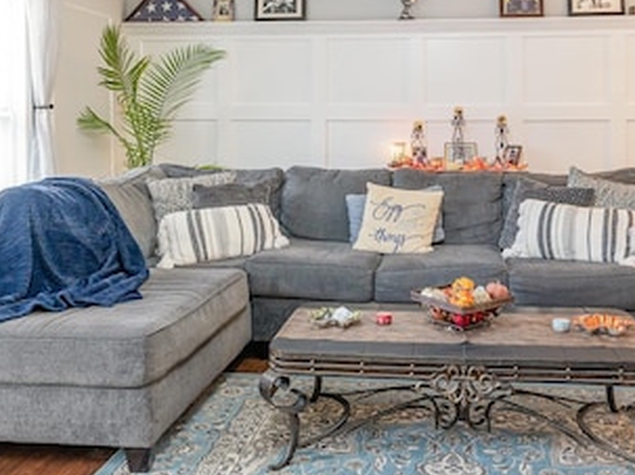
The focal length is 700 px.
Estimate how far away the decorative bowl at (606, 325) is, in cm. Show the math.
Endpoints: (571, 320), (632, 326)
True size ≈ 22.2 cm
Size in pixels = √((632 - 571)² + (326 - 320)²) = 61 px
Depth = focal length × true size / size in pixels = 700 × 22.2 / 61 = 254.8 cm
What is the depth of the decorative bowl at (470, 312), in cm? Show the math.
Endpoints: (412, 297), (511, 302)
True size ≈ 37.0 cm
Size in pixels = √((511 - 412)² + (302 - 297)²) = 99 px
Depth = focal length × true size / size in pixels = 700 × 37.0 / 99 = 261.6 cm
